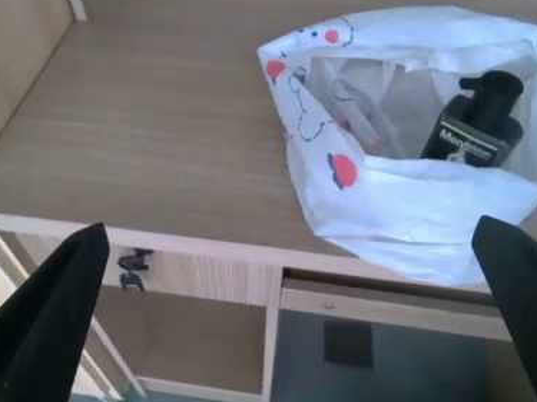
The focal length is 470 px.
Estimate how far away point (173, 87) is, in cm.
54.9
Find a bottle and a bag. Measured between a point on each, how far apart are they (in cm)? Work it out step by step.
Bottle: pixel (476, 135), depth ≈ 37.4 cm
Bag: pixel (364, 70), depth ≈ 54.4 cm
Gap in the image plane ≈ 12.9 cm
Depth gap = 54.4 − 37.4 = 17.0 cm
Distance = √(gap in the image plane² + depth gap²) = √(12.9² + 17.0²) = 21.3 cm
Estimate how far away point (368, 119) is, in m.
0.507
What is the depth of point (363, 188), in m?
0.352
